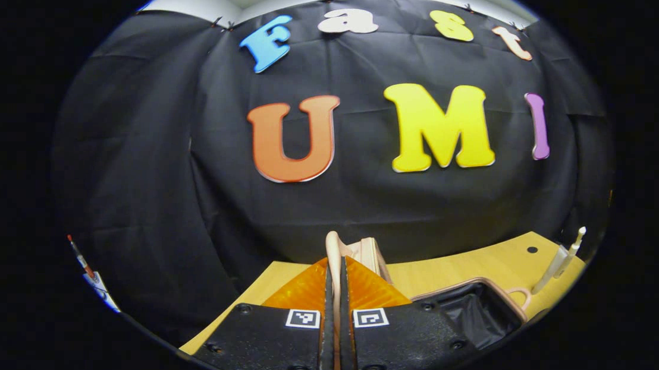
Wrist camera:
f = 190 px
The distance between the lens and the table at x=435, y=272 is 447 mm.
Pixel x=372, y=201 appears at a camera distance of 521 mm.
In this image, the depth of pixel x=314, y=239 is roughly 568 mm.
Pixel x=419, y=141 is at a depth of 467 mm.
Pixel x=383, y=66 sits 442 mm from the camera.
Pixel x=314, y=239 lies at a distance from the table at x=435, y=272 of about 398 mm.
